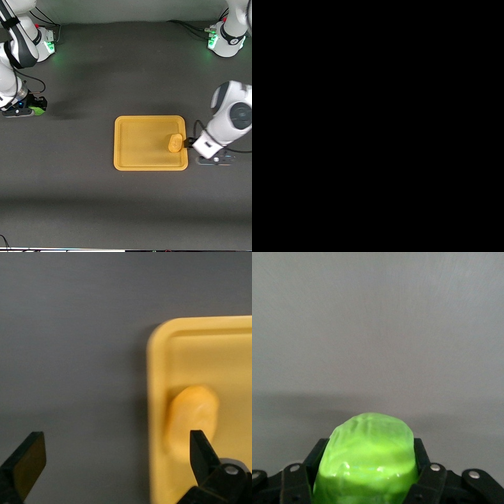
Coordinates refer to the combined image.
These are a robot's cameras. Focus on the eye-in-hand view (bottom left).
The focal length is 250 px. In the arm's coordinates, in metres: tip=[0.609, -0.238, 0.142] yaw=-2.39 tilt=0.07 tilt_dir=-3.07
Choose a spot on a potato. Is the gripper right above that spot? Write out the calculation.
Potato: pixel (192, 415)
Spot straight below the gripper: (119, 386)
Gap right in the image ≈ 0.081 m
Gap up in the image ≈ -0.021 m
Image right, in the arm's axes = (cos(yaw), sin(yaw)) = (cos(-2.39), sin(-2.39)) = (-0.731, -0.683)
Image up, in the arm's axes = (-sin(yaw), cos(yaw)) = (0.683, -0.731)
Move = gap right × image right + gap up × image up = 0.081 × (-0.731, -0.683) + (-0.021) × (0.683, -0.731) = (-0.074, -0.040) m
Goal = tip + move = (0.609, -0.238) + (-0.074, -0.040) = (0.535, -0.278) m
Distance to move = √((-0.074)² + (-0.040)²) = 0.084 m
Lined up (within 0.02 m)? 0.084 ≥ 0.02, so no
